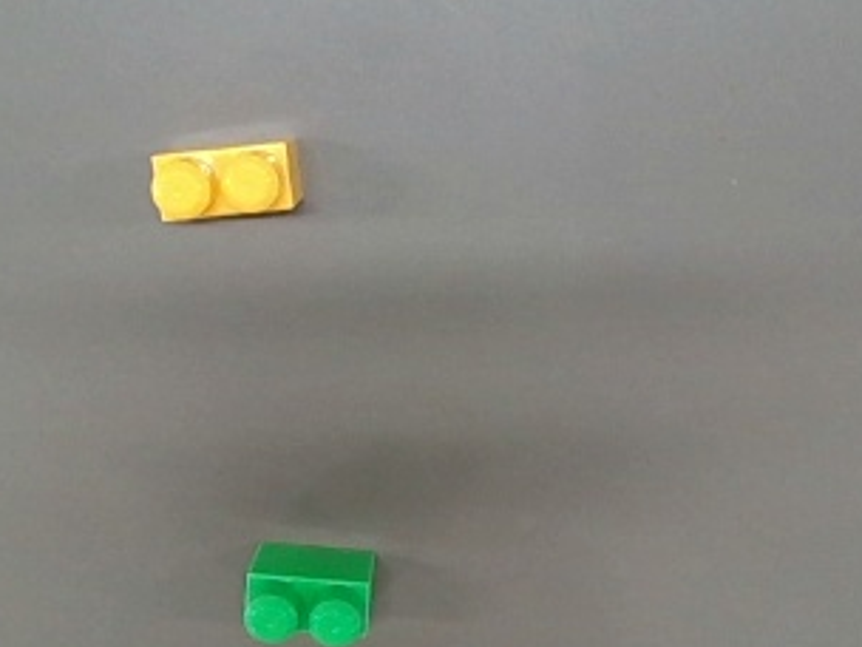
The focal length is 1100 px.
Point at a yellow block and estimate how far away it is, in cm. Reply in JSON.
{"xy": [256, 180], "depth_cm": 50.9}
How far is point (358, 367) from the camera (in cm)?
56.6
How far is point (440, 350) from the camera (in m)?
0.564
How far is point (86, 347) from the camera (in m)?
0.565
